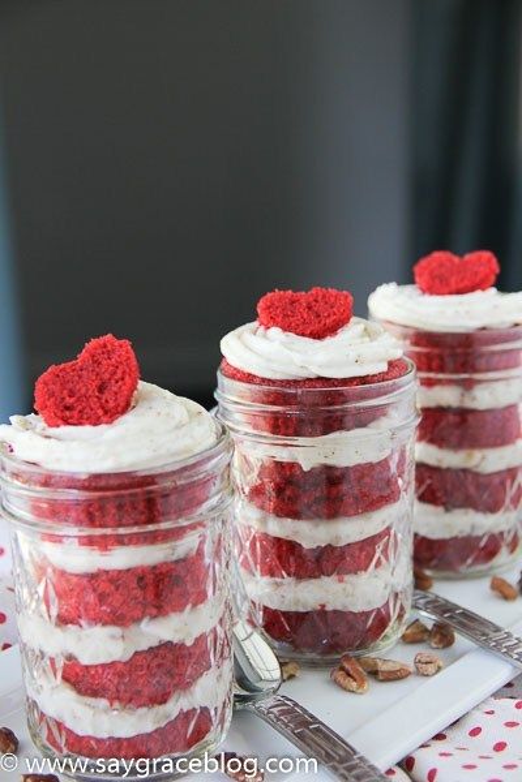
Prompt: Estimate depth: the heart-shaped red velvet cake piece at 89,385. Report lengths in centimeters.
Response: 51.7 cm

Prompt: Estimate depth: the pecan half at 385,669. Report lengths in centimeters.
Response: 57.7 cm

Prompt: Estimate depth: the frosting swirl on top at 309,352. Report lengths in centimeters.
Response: 57.3 cm

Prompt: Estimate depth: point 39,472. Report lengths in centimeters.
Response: 50.4 cm

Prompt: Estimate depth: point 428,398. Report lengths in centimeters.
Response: 64.9 cm

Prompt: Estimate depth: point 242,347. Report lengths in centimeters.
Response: 58.6 cm

